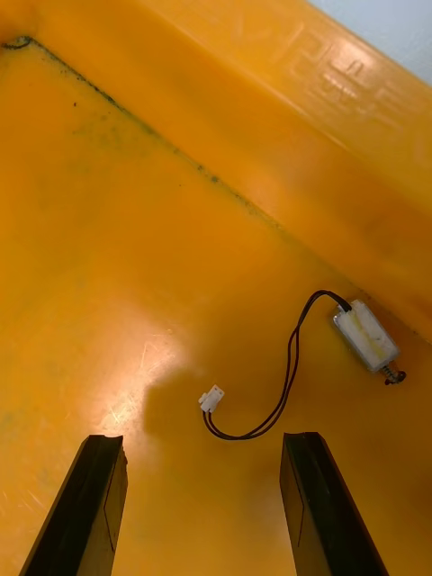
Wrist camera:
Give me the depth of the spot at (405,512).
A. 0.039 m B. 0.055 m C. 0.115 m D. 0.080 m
C
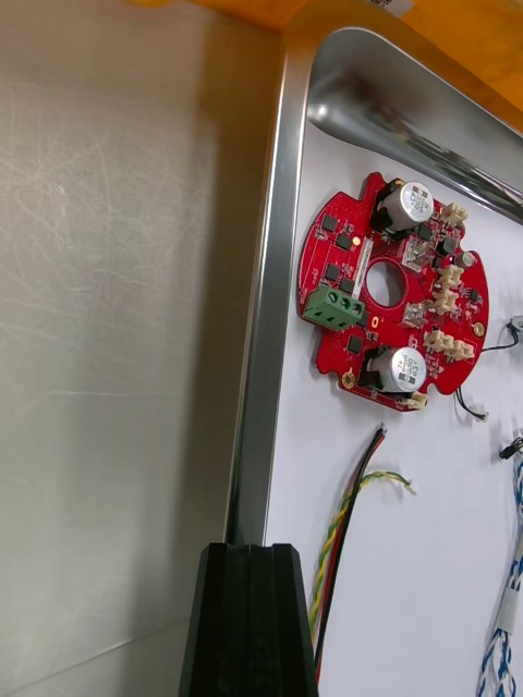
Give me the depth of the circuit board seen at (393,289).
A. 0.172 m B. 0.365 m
A
